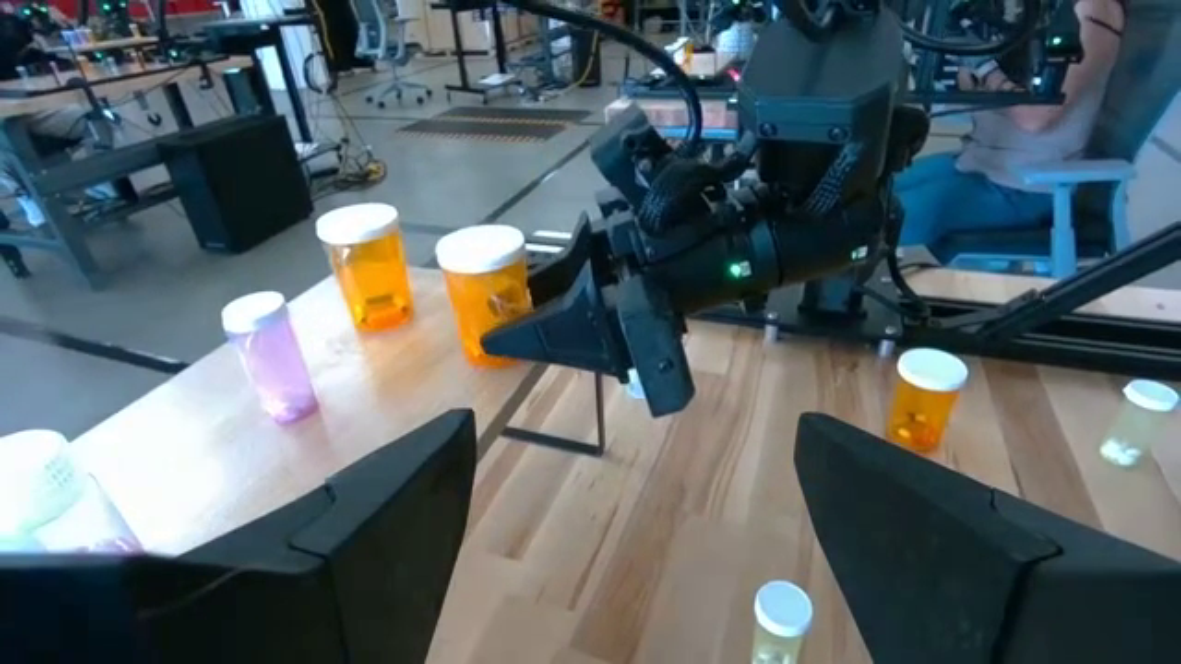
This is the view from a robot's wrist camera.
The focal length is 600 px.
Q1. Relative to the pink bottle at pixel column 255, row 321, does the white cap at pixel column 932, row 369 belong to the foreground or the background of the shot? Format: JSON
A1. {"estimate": "the background"}

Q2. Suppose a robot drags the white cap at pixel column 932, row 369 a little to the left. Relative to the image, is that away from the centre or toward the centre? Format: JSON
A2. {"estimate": "toward the centre"}

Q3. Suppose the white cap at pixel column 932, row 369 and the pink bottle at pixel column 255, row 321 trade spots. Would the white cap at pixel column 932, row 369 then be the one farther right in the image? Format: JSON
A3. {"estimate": "no"}

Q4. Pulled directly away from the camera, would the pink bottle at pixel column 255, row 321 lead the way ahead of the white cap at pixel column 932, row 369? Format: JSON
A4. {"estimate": "no"}

